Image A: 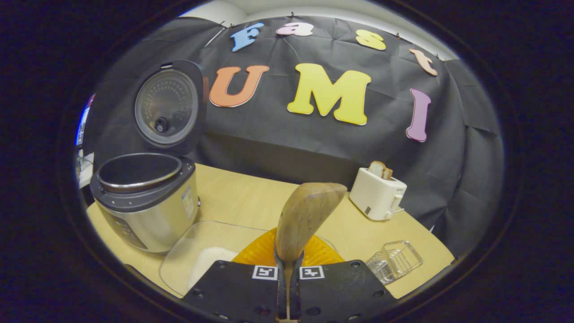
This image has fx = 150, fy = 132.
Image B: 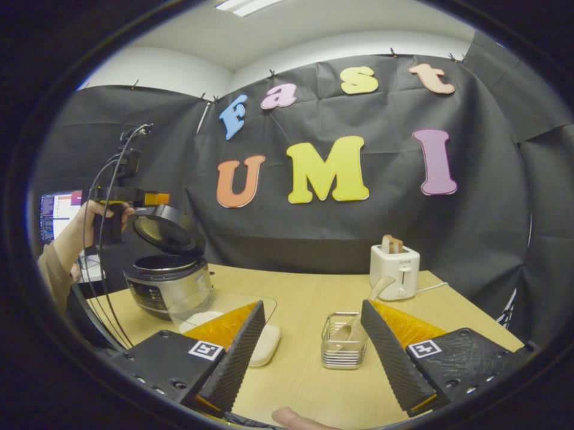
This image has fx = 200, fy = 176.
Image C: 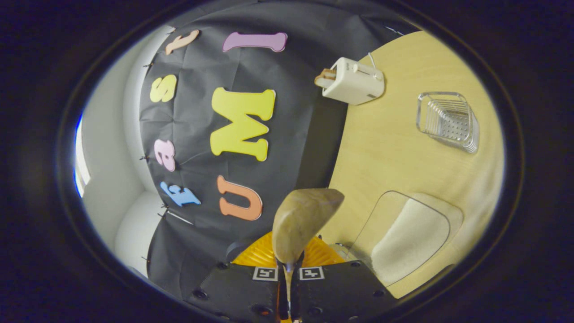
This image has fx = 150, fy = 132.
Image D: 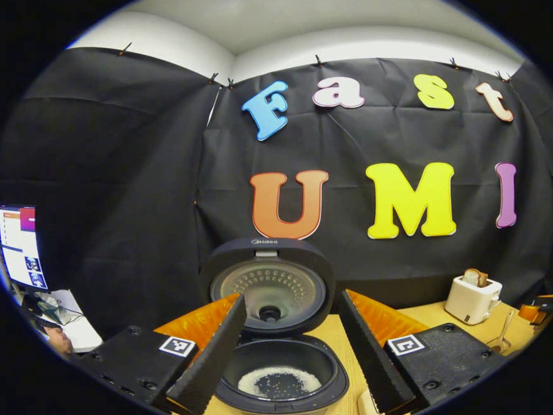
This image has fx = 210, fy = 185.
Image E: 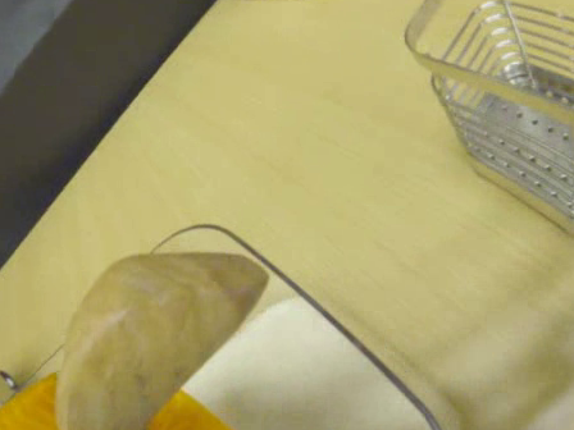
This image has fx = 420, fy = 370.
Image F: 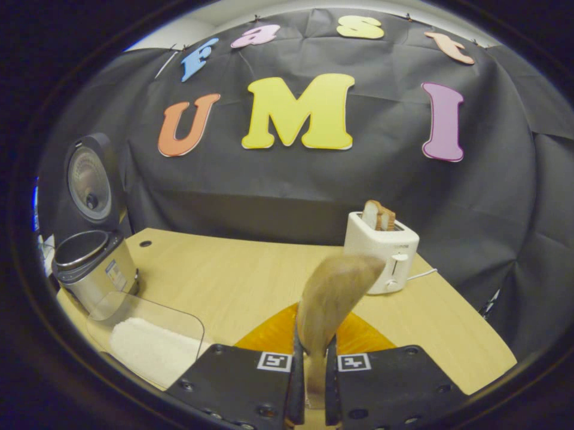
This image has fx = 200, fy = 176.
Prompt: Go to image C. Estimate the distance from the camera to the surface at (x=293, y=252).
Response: Around 8.8 cm.

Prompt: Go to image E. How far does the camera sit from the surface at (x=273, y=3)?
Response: About 48.6 cm.

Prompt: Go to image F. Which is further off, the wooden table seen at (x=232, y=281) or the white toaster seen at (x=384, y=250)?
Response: The more distant is the wooden table.

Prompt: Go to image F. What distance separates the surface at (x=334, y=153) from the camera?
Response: Around 53.5 cm.

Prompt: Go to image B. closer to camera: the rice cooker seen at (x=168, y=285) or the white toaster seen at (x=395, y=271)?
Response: The rice cooker, it seems.

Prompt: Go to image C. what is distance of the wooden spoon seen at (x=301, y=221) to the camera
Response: It's about 8.4 cm away.

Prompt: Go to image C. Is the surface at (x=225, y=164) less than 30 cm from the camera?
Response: no

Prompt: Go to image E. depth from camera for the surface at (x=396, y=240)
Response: It's roughly 25.6 cm from the lens.

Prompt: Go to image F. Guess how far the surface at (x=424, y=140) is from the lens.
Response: About 43.2 cm.

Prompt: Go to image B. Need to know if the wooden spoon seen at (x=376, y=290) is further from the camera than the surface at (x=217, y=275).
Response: no

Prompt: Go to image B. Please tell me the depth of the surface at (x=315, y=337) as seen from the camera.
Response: Approximately 33.4 cm.

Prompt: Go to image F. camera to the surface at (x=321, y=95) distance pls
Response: Estimated at 50.4 cm.

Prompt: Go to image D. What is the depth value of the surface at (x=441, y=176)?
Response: Maybe 49.3 cm.

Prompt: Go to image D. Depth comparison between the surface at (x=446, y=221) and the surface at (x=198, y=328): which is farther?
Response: the surface at (x=446, y=221)

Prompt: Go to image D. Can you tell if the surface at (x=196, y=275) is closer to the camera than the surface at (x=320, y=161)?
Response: no

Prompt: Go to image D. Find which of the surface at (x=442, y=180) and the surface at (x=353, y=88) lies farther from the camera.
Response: Farther: the surface at (x=353, y=88)

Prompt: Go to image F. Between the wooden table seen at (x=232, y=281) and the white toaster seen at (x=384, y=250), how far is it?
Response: I get 34.7 cm.

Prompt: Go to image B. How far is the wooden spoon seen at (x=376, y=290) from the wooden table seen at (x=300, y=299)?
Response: Roughly 32.0 cm in a straight line.

